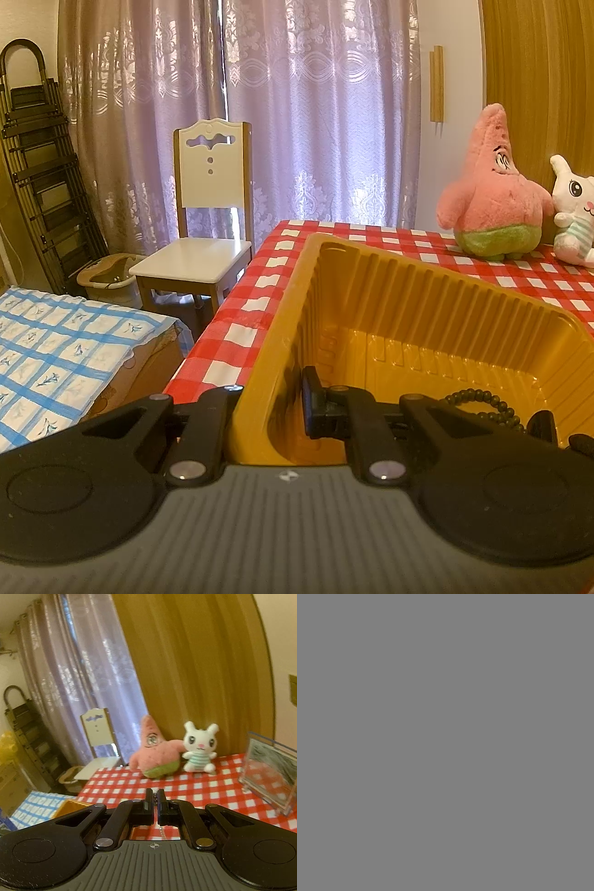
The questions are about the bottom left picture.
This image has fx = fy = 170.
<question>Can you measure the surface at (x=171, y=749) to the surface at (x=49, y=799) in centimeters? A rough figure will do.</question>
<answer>123 cm</answer>
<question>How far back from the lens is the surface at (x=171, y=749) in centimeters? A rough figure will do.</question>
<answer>64 cm</answer>
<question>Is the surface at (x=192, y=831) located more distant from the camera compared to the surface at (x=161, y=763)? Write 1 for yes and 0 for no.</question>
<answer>0</answer>
